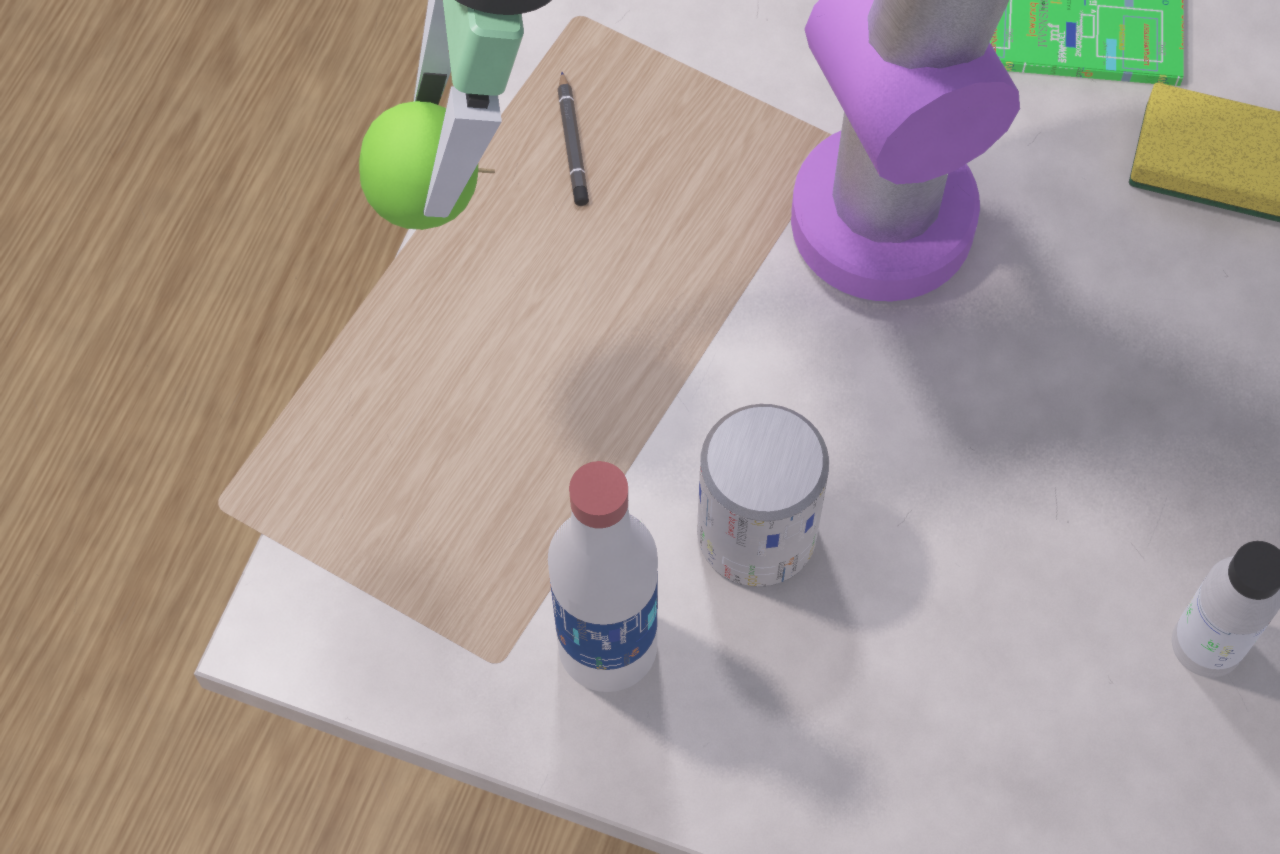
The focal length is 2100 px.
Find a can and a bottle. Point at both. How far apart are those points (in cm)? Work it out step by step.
Can: at (761, 494), depth ≈ 119.2 cm
Bottle: at (604, 583), depth ≈ 111.8 cm
Difference across the image ≈ 9.9 cm
Depth difference = 119.2 − 111.8 = 7.4 cm
Distance = √(difference across the image² + depth difference²) = √(9.9² + 7.4²) = 12.4 cm
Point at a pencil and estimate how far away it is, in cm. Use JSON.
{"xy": [572, 142], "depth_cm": 141.6}
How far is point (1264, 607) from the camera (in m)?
1.17
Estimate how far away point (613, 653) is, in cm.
119.7
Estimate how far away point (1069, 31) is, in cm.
145.2
